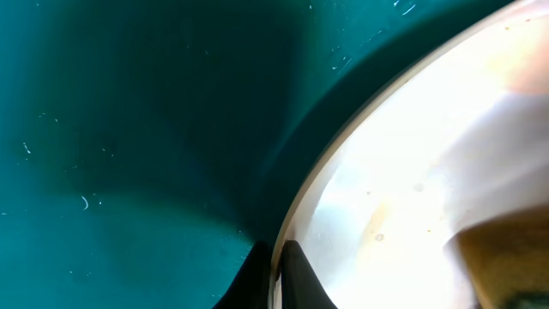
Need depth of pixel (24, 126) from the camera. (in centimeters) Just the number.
7.4
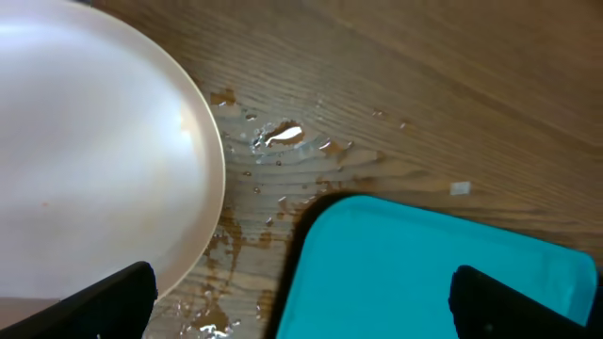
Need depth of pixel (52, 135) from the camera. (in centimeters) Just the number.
18.0
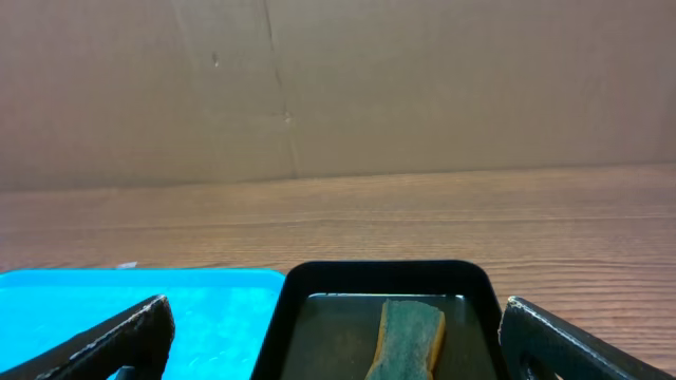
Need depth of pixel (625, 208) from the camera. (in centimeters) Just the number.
45.0
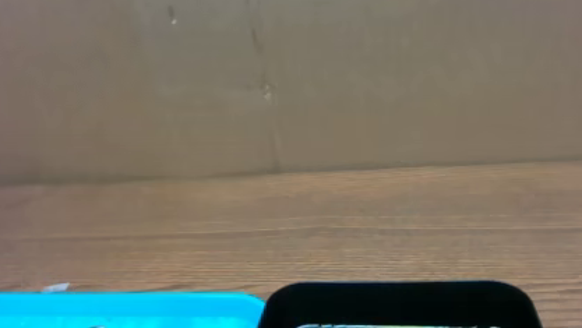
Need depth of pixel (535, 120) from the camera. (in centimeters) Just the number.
55.6
